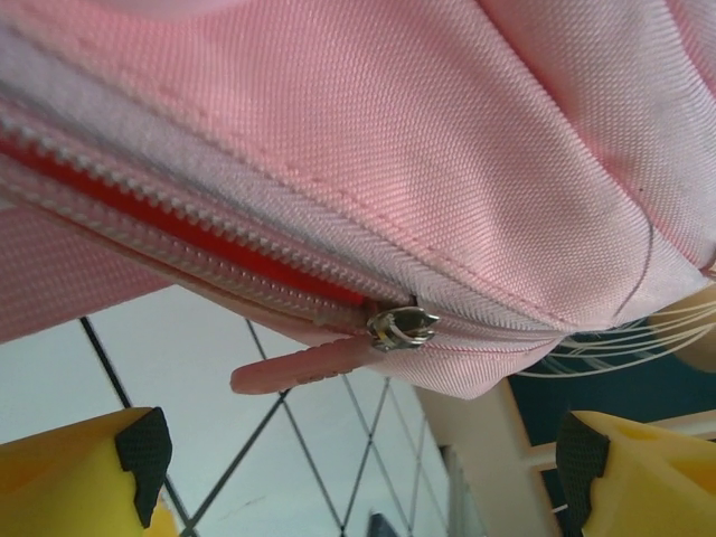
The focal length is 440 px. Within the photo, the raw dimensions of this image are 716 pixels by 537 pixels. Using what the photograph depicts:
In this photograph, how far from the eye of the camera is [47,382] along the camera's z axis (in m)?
0.141

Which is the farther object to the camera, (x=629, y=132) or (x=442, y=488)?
(x=442, y=488)

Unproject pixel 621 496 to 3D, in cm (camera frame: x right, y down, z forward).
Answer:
(4.4, 3.8, 7.3)

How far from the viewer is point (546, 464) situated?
0.659m

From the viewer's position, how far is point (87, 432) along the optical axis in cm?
7.8

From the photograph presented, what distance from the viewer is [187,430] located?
7.48 inches

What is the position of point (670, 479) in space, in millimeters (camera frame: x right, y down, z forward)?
(46, 30, 64)

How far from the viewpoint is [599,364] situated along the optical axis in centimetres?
60.4

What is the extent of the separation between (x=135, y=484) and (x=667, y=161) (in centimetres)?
11.5

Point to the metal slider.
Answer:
[404,327]

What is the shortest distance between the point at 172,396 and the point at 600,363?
591mm

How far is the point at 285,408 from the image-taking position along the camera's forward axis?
0.269 m

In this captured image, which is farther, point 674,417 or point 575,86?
point 674,417

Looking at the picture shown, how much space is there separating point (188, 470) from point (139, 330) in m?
0.062

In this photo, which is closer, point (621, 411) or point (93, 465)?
point (93, 465)

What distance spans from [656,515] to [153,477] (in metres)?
0.088

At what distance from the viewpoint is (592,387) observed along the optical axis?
0.615 m

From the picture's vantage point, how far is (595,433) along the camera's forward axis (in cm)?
8.0
